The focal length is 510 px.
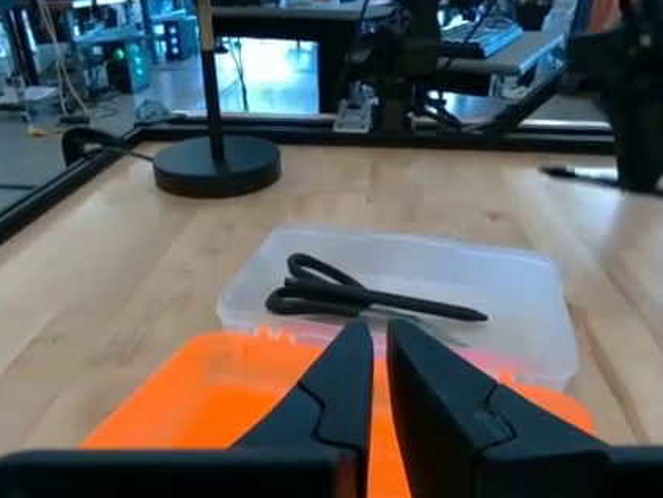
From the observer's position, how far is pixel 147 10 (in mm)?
4530

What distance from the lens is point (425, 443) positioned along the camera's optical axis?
3.10 inches

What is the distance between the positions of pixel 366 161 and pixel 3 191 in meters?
2.750

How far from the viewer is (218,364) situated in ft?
0.998

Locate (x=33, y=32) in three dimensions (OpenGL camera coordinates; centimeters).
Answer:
(-221.2, 160.8, -372.0)

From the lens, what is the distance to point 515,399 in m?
0.070

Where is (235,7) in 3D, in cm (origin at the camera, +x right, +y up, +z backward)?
(-22.2, 55.7, -116.5)

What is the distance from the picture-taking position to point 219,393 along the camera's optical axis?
30.2 centimetres

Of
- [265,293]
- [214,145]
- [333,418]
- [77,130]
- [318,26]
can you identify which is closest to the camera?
[333,418]

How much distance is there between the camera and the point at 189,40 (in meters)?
4.953

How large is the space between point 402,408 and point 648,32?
0.379 m

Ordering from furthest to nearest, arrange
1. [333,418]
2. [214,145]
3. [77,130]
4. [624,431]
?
1. [77,130]
2. [214,145]
3. [624,431]
4. [333,418]

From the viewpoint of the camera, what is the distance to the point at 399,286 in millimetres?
403

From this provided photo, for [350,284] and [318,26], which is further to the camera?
[318,26]

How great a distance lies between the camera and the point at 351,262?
419mm

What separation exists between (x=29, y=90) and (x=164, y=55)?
1.560 metres

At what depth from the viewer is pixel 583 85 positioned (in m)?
0.414

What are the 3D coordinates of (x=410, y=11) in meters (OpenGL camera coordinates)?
(0.097, 0.291, -0.623)

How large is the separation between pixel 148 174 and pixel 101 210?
108 mm

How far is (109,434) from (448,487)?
0.709 ft

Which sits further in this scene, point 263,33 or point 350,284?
point 263,33

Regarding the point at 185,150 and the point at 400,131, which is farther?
the point at 400,131

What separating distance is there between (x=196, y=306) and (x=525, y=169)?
0.455 m
